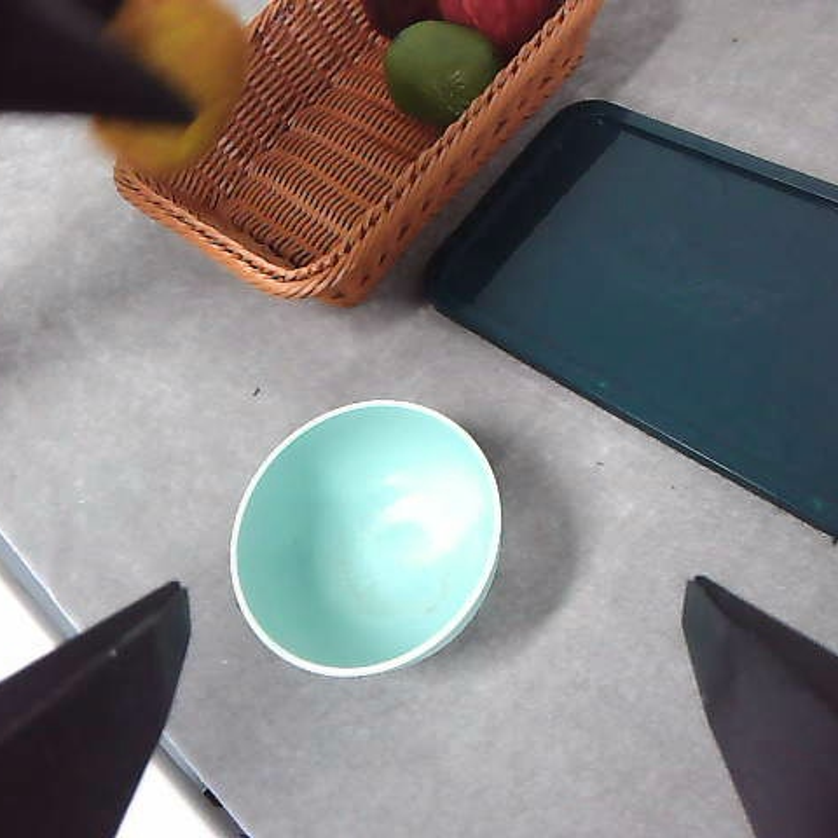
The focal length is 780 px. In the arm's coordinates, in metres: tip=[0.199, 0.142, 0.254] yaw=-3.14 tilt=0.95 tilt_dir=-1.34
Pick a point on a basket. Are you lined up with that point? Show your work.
Basket: pixel (334, 157)
Where the gripper would land if lowered vertically: (604, 784)
Offset right in the image ≈ -0.130 m
Offset up in the image ≈ 0.363 m
Image right, in the arm's axes = (cos(yaw), sin(yaw)) = (cos(-3.14), sin(-3.14)) = (-1.000, -0.002)
Image up, in the arm's axes = (-sin(yaw), cos(yaw)) = (0.002, -1.000)
Move = offset right · image right + offset up · image up = -0.130 · (-1.000, -0.002) + 0.363 · (0.002, -1.000) = (0.131, -0.363) m
Goal = tip + move = (0.199, 0.142) + (0.131, -0.363) = (0.330, -0.221) m
Length of the move = √(0.131² + (-0.363)²) = 0.386 m
Lined up (within 0.02 m)? 0.386 ≥ 0.02, so no
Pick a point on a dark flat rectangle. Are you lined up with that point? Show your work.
Dark flat rectangle: pixel (720, 297)
Where the gripper would land if lowered vertically: (604, 784)
Offset right in the image ≈ 0.080 m
Offset up in the image ≈ 0.219 m
Image right, in the arm's axes = (cos(yaw), sin(yaw)) = (cos(-3.14), sin(-3.14)) = (-1.000, -0.002)
Image up, in the arm's axes = (-sin(yaw), cos(yaw)) = (0.002, -1.000)
Move = offset right · image right + offset up · image up = 0.080 · (-1.000, -0.002) + 0.219 · (0.002, -1.000) = (-0.080, -0.219) m
Goal = tip + move = (0.199, 0.142) + (-0.080, -0.219) = (0.119, -0.077) m
Length of the move = √((-0.080)² + (-0.219)²) = 0.233 m
Lined up (within 0.02 m)? 0.233 ≥ 0.02, so no
